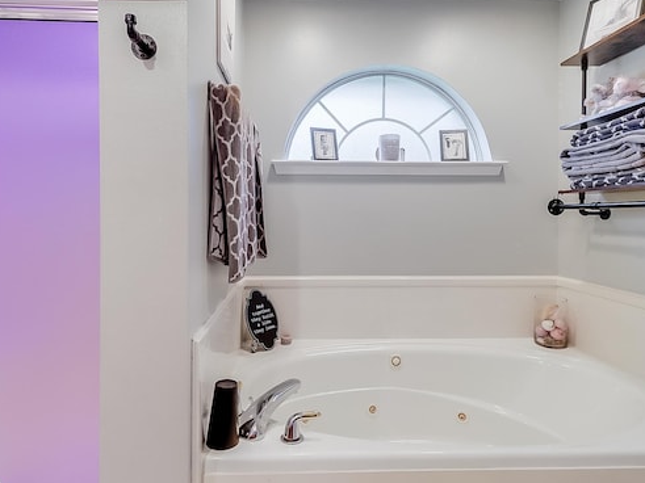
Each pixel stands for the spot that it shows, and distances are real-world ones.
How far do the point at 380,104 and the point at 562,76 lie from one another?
3.02 ft

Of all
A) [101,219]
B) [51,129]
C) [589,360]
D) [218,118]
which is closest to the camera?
[101,219]

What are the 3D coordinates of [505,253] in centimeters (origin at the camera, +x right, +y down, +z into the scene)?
(94, 6, 226)

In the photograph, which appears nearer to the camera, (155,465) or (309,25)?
(155,465)

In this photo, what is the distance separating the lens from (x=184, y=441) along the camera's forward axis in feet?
3.46

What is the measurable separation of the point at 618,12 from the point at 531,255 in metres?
1.13

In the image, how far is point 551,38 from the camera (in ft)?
7.30

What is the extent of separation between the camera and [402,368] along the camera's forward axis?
206 centimetres

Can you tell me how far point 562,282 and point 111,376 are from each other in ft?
6.86

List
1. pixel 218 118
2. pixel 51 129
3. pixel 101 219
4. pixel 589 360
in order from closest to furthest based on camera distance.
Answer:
pixel 101 219 → pixel 218 118 → pixel 51 129 → pixel 589 360

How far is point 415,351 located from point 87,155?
1.67 metres

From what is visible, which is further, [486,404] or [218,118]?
[486,404]

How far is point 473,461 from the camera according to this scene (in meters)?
1.17

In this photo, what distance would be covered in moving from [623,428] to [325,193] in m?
1.50

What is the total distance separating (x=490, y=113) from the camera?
2.23m

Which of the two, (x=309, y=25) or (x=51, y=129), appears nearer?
(x=51, y=129)

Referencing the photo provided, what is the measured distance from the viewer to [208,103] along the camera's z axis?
1.28 m

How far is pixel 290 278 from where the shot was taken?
2166 millimetres

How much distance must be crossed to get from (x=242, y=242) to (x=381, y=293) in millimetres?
1063

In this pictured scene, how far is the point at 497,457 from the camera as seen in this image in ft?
3.85

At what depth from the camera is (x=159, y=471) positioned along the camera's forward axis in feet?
3.46

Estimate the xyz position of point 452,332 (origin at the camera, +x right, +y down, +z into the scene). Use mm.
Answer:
(661, 465, 2227)

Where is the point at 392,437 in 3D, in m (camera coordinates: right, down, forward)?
(0.31, 0.87, 1.93)
